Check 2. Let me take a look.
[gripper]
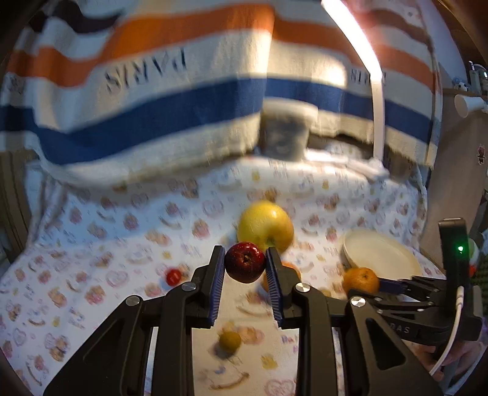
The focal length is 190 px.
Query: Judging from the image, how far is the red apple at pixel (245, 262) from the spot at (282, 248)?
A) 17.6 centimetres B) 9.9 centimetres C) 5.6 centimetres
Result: A)
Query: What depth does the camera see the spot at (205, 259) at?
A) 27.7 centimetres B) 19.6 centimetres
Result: A)
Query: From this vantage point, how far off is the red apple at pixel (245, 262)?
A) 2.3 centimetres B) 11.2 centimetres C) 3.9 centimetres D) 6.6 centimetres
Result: B)
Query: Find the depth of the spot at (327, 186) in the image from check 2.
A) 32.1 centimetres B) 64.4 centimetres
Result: A)
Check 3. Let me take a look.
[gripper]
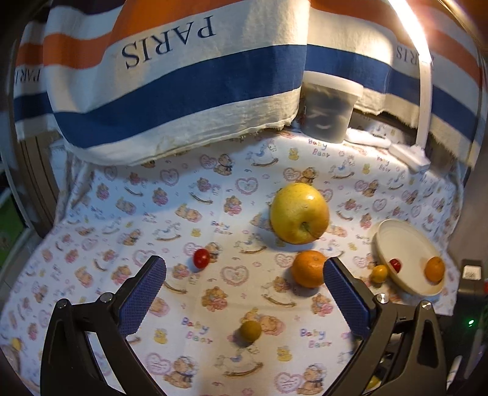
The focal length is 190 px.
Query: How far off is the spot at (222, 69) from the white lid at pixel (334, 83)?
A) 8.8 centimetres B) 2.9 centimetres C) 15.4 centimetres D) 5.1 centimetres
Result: C)
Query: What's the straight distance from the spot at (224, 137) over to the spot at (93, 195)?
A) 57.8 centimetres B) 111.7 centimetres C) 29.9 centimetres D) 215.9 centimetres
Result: C)
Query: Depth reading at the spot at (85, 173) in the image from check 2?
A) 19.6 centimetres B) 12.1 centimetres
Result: A)
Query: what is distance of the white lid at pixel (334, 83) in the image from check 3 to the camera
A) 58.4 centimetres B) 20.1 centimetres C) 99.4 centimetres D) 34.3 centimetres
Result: B)
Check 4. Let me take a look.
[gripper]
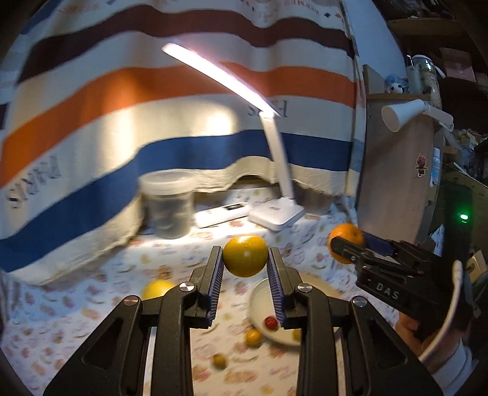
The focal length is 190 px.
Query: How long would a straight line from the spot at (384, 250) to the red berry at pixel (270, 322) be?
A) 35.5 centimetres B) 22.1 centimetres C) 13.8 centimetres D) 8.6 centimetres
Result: B)
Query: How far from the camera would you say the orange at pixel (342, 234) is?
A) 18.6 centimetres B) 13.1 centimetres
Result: A)
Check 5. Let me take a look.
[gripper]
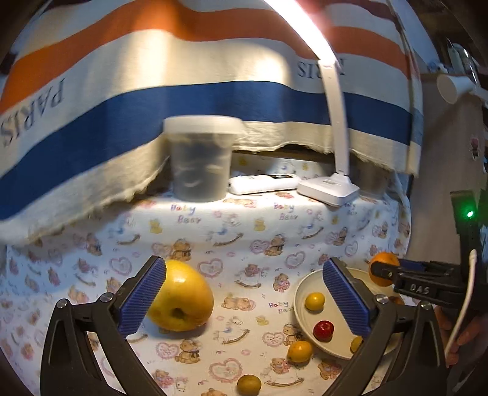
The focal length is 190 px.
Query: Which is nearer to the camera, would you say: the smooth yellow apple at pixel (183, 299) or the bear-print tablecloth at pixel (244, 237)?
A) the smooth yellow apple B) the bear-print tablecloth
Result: A)
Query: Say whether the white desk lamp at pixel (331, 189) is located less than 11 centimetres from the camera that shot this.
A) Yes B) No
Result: B)
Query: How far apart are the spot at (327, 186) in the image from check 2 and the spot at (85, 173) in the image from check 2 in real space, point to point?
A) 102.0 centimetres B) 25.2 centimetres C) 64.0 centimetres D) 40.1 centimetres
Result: D)
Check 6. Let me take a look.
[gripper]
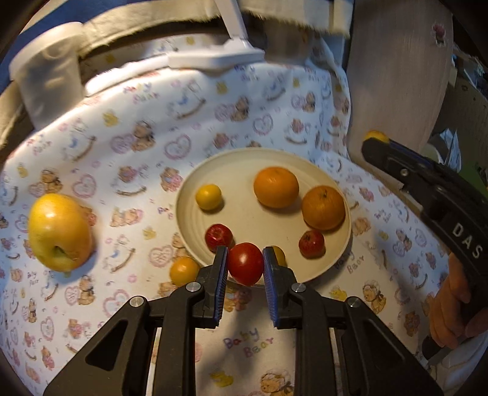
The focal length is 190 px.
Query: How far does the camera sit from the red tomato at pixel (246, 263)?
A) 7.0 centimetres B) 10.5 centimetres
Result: B)
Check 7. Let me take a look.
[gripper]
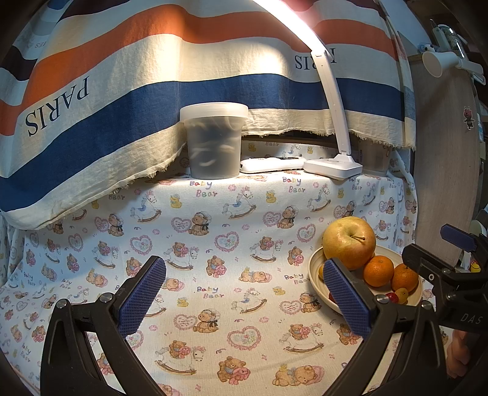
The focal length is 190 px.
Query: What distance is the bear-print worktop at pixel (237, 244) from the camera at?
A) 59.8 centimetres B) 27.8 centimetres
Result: B)
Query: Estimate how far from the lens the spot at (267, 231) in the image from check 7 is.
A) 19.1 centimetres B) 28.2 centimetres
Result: B)
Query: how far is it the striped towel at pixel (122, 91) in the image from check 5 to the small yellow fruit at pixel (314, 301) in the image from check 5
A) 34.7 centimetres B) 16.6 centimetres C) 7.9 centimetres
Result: A)
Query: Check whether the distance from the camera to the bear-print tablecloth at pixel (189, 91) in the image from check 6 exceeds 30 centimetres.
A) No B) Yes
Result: A)
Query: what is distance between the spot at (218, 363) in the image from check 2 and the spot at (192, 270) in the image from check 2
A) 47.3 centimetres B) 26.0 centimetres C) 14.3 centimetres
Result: C)
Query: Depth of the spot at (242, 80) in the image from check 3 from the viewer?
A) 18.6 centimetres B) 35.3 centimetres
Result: A)
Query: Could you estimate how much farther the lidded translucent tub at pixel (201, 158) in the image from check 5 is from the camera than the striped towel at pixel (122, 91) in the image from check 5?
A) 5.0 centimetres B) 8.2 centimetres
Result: B)
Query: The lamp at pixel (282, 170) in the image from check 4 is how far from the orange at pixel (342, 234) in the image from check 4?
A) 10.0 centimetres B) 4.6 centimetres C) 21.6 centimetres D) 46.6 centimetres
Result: C)
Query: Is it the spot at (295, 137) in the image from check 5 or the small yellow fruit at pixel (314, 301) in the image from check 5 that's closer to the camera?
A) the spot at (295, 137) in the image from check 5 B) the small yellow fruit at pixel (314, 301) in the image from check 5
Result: B)
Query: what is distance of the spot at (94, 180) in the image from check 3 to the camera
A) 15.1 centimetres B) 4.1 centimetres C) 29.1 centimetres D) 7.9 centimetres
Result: C)
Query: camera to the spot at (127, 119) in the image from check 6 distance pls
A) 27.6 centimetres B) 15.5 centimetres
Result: B)
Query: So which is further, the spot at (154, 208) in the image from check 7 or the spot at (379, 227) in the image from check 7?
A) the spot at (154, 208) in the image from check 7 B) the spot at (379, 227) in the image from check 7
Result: B)
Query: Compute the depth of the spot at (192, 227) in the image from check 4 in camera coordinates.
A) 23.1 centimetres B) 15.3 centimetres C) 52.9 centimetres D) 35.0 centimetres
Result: D)
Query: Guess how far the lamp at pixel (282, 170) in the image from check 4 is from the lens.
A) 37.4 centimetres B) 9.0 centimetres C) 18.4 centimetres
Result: A)
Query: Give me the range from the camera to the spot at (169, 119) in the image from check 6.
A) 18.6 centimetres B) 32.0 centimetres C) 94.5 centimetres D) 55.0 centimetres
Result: A)
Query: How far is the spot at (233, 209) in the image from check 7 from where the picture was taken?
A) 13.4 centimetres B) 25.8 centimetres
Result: B)
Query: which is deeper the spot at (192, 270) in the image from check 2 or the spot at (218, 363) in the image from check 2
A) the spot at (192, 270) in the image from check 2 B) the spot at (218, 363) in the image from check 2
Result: A)
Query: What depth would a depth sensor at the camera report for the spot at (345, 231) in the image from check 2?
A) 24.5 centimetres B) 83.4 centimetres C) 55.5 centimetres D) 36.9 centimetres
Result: D)
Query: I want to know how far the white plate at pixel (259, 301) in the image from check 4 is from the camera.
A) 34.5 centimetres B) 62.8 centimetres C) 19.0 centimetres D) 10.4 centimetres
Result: A)
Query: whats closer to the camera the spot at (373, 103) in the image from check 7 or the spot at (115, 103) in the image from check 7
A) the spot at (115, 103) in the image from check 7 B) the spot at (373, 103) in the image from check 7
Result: A)
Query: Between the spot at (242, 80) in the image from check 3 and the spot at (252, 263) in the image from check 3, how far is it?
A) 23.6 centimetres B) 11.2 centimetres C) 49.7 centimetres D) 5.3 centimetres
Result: A)
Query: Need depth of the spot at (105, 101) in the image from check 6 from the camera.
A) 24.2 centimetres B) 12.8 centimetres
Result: B)
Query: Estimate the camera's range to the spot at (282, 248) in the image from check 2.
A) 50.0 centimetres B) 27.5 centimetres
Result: B)
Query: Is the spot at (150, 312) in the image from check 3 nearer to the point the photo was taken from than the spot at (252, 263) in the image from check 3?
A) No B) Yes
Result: B)
